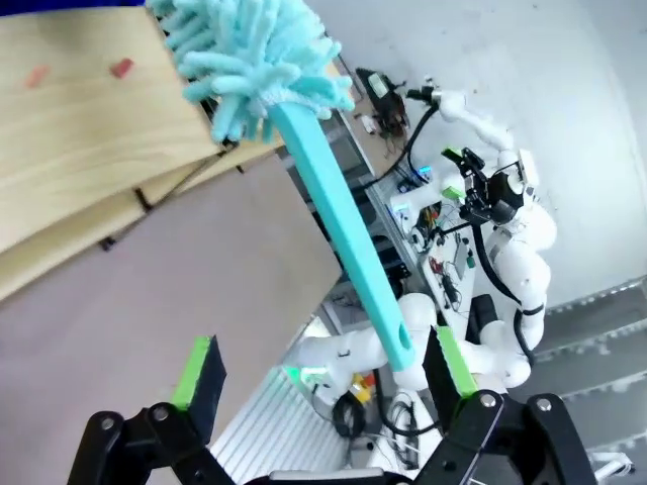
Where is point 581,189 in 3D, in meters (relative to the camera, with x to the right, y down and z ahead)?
(2.479, -0.564, 2.896)

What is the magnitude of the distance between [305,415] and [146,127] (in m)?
0.923

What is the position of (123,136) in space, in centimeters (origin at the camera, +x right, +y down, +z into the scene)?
(-16.2, -9.0, 25.8)

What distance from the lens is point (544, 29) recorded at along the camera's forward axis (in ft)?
7.879

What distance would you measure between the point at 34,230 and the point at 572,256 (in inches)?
162.85

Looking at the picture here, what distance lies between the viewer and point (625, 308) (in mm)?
2990

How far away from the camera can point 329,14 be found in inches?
120.23

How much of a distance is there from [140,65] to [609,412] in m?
3.560

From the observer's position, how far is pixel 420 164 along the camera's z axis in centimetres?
299.3

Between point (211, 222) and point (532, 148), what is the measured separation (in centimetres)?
320.1

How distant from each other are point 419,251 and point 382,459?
1.296 m

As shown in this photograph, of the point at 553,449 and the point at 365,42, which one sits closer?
the point at 553,449

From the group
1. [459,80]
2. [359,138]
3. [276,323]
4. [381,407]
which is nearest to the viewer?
[276,323]

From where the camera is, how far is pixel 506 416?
9.0cm

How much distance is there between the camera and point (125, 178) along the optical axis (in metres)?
0.252

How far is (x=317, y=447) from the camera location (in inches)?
38.44

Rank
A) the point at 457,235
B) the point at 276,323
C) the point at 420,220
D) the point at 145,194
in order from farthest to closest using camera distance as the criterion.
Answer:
1. the point at 457,235
2. the point at 420,220
3. the point at 276,323
4. the point at 145,194

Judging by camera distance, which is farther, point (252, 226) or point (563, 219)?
point (563, 219)

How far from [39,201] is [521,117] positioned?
11.539 feet

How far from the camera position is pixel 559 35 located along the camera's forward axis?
7.757ft

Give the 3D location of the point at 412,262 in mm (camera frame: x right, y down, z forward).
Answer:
(488, 78, 1976)

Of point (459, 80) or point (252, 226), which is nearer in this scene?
point (252, 226)

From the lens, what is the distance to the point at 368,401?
118.8cm
